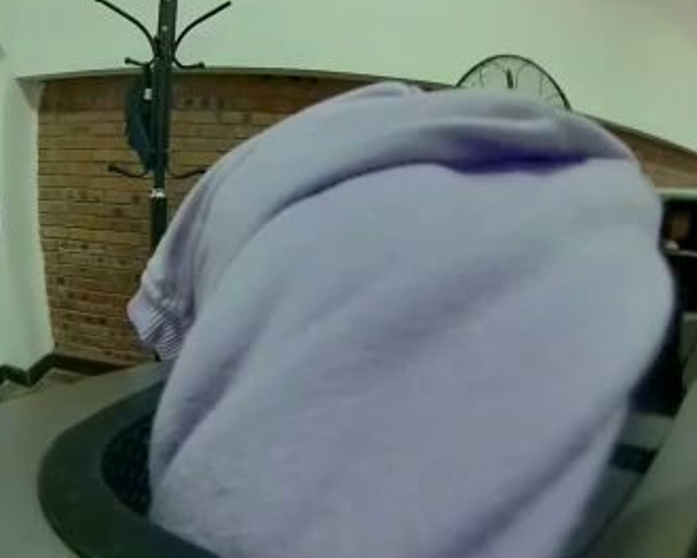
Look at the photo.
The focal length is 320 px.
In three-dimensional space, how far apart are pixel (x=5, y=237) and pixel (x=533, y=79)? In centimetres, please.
Looks like 197.2 cm.
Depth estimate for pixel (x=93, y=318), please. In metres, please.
It's about 1.170 m away.
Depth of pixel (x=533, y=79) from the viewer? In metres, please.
Roughly 0.833 m.
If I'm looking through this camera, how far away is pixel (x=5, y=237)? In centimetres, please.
78.5 cm from the camera.
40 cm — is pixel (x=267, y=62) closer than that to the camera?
no
